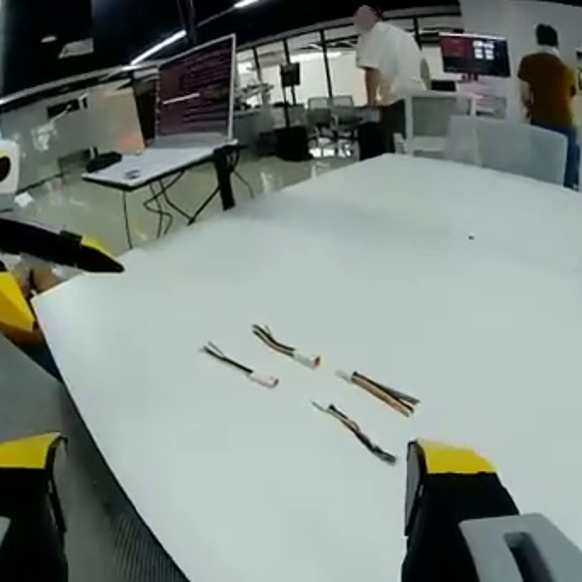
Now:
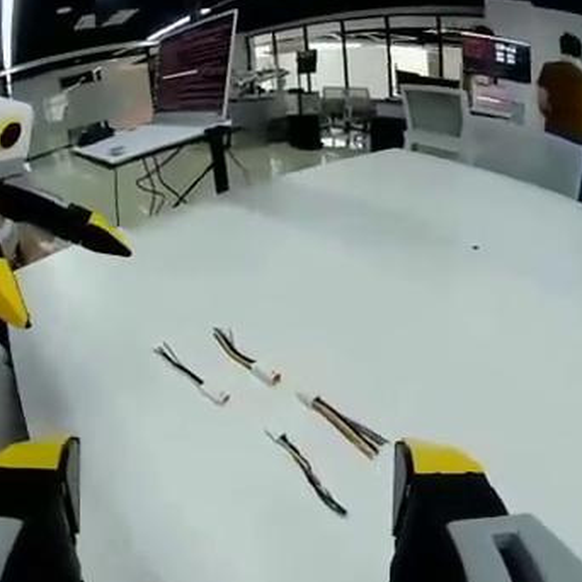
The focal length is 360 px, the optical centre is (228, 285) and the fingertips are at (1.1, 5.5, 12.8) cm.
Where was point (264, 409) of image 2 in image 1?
[310, 387]
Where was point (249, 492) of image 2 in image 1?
[309, 455]
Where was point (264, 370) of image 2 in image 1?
[305, 355]
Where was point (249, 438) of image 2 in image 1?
[298, 411]
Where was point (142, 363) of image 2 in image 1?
[189, 361]
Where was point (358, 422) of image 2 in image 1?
[394, 389]
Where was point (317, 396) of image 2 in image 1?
[354, 372]
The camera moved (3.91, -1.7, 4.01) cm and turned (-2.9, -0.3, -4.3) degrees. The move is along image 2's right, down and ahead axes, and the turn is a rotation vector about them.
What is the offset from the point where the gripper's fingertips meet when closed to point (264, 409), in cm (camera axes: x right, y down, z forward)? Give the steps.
Same point in image 1: (310, 387)
Lens distortion: small
With the camera's turn undone = (310, 387) rotated by (2.9, 0.3, 4.3) degrees = (304, 374)
Parallax in x = 304 - 264 = 40 px
Pixels from centre = 304 - 228 = 76 px
Depth = (focal length × move right - pixels from centre × move ahead) / parallax = (360 × 3.91 - 76 × 4.01) / 40 = (1407.6 - 304.76) / 40 = 1102.84 / 40 = 27.6 cm
Right of the camera ≈ 2.9 cm
Down from the camera ≈ 9.9 cm
From the fingertips = (right, down, depth) - fingertips = (2.9, 9.9, 27.6) - (1.1, 5.5, 12.8) = (1.8, 4.4, 14.8) cm
Between the fingers? no
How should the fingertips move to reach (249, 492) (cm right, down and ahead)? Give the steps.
Same point in image 1: (309, 455)
Lens distortion: too large to triangulate
Estimated depth ≈ 20.7 cm
Right of the camera ≈ 1.3 cm
Down from the camera ≈ 13.5 cm
From the fingertips = (right, down, depth) - fingertips = (1.3, 13.5, 20.7) - (1.1, 5.5, 12.8) = (0.2, 8.0, 7.9) cm
Between the fingers? no
